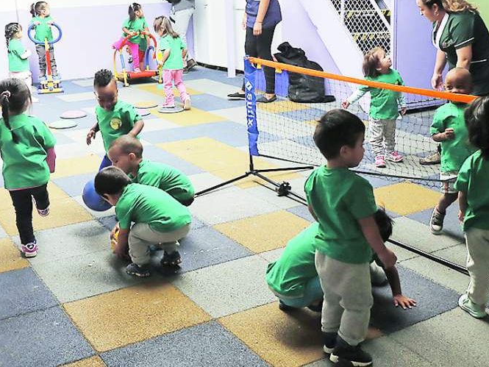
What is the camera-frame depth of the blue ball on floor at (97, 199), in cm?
555.1
